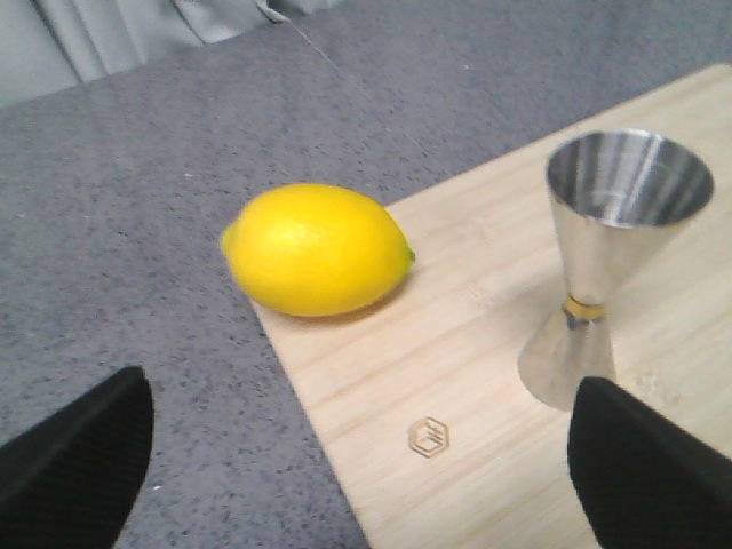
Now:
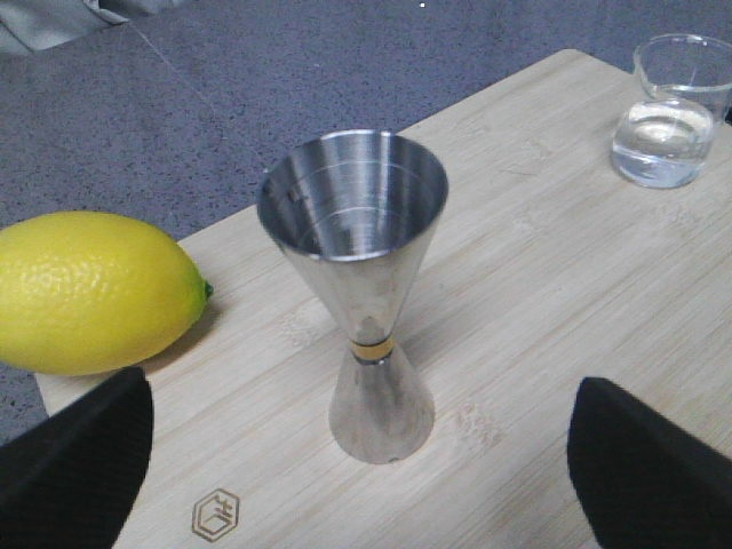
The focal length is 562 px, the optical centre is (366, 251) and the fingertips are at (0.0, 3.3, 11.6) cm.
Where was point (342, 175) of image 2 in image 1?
[611, 164]
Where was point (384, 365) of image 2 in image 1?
[593, 325]
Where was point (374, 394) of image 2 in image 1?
[580, 349]
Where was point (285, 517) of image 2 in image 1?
[490, 444]
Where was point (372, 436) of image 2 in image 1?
[569, 385]
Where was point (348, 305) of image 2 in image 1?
[593, 267]
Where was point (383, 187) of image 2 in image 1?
[640, 179]
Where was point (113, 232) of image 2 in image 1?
[350, 201]
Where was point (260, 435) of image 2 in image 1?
[458, 377]
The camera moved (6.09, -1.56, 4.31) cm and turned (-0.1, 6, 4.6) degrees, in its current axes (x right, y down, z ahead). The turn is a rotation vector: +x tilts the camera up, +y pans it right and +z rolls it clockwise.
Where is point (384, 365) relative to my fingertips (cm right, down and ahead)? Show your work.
Match in image 1: (593, 325)
Lens distortion: small
With the camera's turn undone = (593, 325) rotated by (0.1, -6, -4.6) degrees = (532, 306)
Disparity in x = 532 - 384 = 148 px
Pixels from centre = 532 - 366 = 166 px
Depth = (focal length * move right - pixels from centre * move ahead) / disparity = (562 * 6.09 - 166 * 4.31) / 148 = (3422.58 - 715.46) / 148 = 2707.12 / 148 = 18.3 cm
Right of the camera = (x - centre x) * depth / focal length = (384 - 366) * 18.3 / 562 = 0.6 cm
Down from the camera = (y - centre y) * depth / focal length = (365 - 251) * 18.3 / 562 = 3.7 cm
From the fingertips = (right, down, depth) - fingertips = (0.6, 3.7, 18.3) - (0.0, 3.3, 11.6) = (0.6, 0.4, 6.7) cm
Between the fingers? no
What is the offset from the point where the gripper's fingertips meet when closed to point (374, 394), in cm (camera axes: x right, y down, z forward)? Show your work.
Match in image 1: (580, 349)
Lens distortion: small
With the camera's turn undone = (580, 349) rotated by (0.1, -6, -4.6) degrees = (522, 330)
Disparity in x = 522 - 374 = 148 px
Pixels from centre = 522 - 366 = 156 px
Depth = (focal length * move right - pixels from centre * move ahead) / disparity = (562 * 6.09 - 156 * 4.31) / 148 = (3422.58 - 672.36) / 148 = 2750.22 / 148 = 18.6 cm
Right of the camera = (x - centre x) * depth / focal length = (374 - 366) * 18.6 / 562 = 0.3 cm
Down from the camera = (y - centre y) * depth / focal length = (394 - 251) * 18.6 / 562 = 4.7 cm
From the fingertips = (right, down, depth) - fingertips = (0.3, 4.7, 18.6) - (0.0, 3.3, 11.6) = (0.3, 1.4, 7.0) cm
Between the fingers? no
